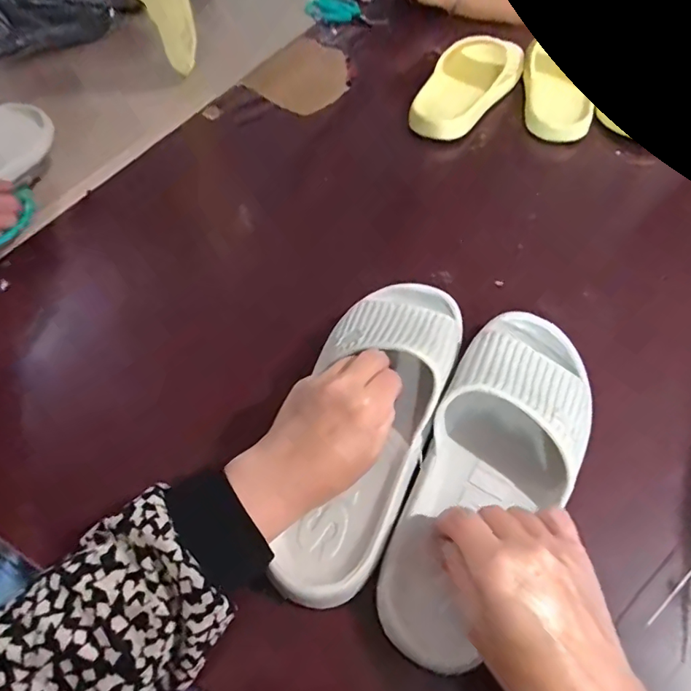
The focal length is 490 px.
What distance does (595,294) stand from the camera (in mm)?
493

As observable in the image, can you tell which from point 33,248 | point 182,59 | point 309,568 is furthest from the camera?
point 182,59

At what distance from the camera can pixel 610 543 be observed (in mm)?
356

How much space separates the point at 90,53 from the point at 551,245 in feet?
2.34

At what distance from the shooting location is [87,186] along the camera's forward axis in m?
0.57

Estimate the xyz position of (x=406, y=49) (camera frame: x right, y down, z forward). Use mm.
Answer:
(106, -513, 846)

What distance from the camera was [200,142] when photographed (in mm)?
647

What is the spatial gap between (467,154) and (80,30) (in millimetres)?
614

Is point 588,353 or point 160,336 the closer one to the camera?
point 588,353

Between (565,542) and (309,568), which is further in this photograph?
(309,568)

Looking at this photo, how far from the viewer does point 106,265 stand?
1.755 feet

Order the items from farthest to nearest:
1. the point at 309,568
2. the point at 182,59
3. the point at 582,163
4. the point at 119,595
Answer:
the point at 182,59
the point at 582,163
the point at 309,568
the point at 119,595

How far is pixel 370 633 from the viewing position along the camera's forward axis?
1.679ft

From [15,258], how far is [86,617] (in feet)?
1.31

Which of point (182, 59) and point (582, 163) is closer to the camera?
point (582, 163)

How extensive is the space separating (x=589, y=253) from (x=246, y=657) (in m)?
0.55

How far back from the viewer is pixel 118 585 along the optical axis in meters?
0.28

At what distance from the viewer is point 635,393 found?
0.44 meters

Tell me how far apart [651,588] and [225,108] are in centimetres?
69.1

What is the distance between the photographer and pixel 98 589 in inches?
10.81

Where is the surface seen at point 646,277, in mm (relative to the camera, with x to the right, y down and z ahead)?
(310, -70, 502)

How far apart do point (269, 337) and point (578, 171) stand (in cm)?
47.1

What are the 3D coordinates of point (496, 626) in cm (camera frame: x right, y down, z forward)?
(7.6, 14.2, 24.7)
